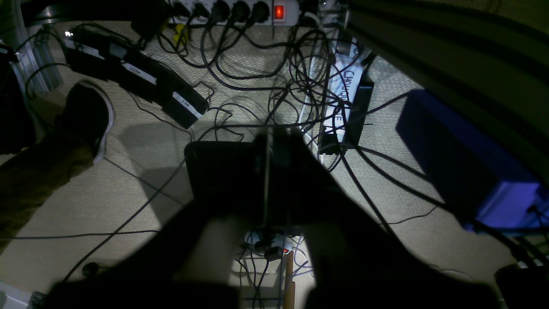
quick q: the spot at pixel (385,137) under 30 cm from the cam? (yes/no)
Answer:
no
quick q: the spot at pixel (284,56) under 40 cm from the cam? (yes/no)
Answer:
no
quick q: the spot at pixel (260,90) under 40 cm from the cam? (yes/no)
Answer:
no
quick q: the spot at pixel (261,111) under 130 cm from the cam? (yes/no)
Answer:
yes
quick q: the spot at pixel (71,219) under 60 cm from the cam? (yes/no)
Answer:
no
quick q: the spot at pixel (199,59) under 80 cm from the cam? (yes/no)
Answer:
yes
